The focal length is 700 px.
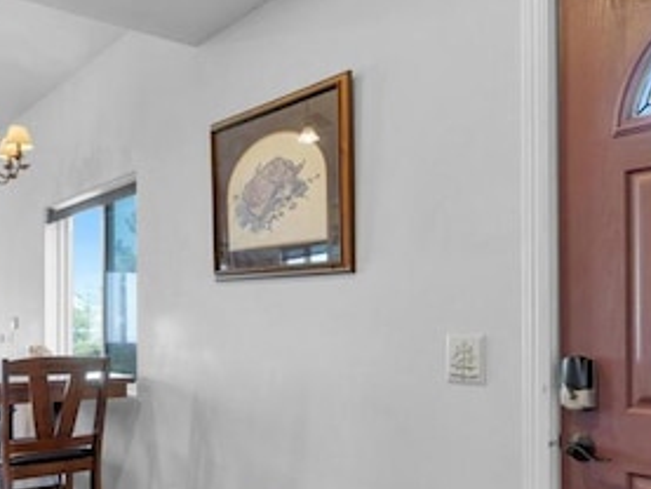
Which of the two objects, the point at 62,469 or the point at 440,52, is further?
the point at 62,469

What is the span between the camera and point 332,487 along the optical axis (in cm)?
232

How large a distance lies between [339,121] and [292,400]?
100cm

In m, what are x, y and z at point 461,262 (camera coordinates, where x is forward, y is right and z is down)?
(1.98, 0.38, 0.06)

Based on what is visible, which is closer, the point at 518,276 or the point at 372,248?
the point at 518,276

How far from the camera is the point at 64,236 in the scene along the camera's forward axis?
4.86m

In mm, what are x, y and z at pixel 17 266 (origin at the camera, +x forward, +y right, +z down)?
(5310, -2328, 187)

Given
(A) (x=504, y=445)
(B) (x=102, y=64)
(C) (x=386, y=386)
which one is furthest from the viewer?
(B) (x=102, y=64)

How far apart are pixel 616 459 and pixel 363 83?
1373 millimetres

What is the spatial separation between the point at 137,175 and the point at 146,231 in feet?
1.07

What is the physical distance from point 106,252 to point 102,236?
0.45 ft

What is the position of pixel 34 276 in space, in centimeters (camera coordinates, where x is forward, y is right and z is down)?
(503, -209, 24)

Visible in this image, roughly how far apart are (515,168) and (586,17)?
382mm

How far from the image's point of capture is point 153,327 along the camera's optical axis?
3426 millimetres

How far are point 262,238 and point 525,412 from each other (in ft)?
4.21

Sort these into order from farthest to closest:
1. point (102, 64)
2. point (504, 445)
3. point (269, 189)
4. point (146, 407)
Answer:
point (102, 64) → point (146, 407) → point (269, 189) → point (504, 445)

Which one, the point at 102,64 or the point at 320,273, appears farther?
the point at 102,64

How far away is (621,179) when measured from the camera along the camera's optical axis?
1.69 meters

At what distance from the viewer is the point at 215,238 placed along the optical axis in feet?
9.68

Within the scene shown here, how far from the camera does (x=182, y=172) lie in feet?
10.7

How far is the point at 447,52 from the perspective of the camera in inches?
82.1

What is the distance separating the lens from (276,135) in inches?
105

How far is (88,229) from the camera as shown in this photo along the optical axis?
15.1 ft
